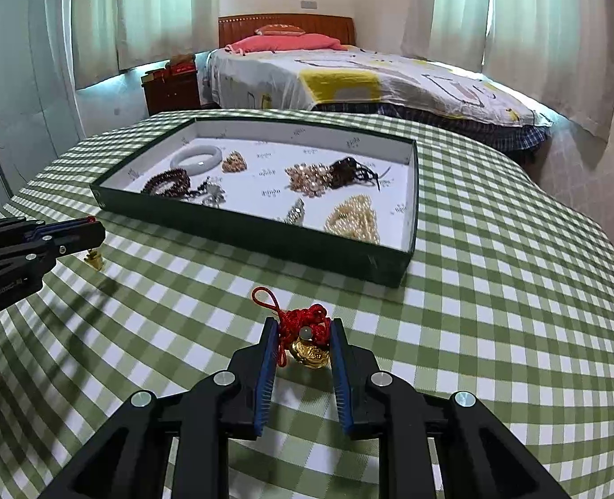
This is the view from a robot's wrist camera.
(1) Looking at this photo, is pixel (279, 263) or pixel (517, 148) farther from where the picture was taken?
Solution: Of the pair pixel (279, 263) and pixel (517, 148), the one farther out is pixel (517, 148).
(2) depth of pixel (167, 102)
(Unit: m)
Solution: Seen from the camera, pixel (167, 102) lies at a depth of 1.771m.
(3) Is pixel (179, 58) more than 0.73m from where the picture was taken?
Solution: yes
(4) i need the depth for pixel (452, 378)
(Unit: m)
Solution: From the lens, pixel (452, 378) is about 0.133m away.
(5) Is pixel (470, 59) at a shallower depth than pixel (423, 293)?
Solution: no
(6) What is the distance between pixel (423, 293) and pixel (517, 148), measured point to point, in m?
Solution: The distance separating pixel (423, 293) and pixel (517, 148) is roughly 1.346m.
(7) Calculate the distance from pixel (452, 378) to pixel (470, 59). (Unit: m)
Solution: The actual distance between pixel (452, 378) and pixel (470, 59) is close to 1.931m.
